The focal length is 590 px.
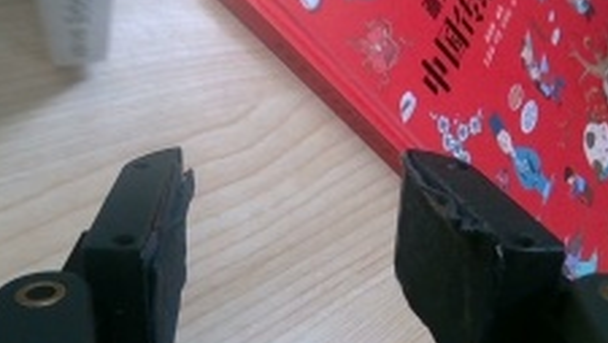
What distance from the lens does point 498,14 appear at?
275mm

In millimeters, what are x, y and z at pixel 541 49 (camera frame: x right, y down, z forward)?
(111, -57, 293)

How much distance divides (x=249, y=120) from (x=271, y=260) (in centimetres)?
4.9

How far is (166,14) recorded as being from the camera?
18.8 cm

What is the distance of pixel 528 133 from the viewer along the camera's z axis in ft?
0.91

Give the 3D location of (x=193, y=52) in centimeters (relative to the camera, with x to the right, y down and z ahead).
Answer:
(-3.7, -3.9, 19.2)

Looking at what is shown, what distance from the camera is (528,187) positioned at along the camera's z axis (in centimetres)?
27.3

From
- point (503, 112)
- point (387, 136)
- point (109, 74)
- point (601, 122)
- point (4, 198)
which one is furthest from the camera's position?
point (601, 122)

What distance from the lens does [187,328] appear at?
0.585ft

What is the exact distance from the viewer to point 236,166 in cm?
19.6

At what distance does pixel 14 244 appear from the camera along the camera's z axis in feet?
0.49

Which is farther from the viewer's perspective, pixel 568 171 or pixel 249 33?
pixel 568 171

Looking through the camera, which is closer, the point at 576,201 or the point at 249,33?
the point at 249,33

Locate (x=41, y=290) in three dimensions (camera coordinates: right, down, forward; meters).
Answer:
(-0.032, 0.015, 0.068)

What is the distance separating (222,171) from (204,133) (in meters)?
0.01

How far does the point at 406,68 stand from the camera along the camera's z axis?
0.23 meters

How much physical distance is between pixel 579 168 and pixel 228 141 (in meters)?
0.19

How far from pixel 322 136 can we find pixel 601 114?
0.571 ft

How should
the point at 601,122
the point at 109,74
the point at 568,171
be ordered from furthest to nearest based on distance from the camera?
the point at 601,122 → the point at 568,171 → the point at 109,74

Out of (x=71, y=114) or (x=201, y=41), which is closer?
(x=71, y=114)

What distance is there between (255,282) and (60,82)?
88 mm

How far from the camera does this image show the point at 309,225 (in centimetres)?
21.1

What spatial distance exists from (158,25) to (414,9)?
10.8 centimetres
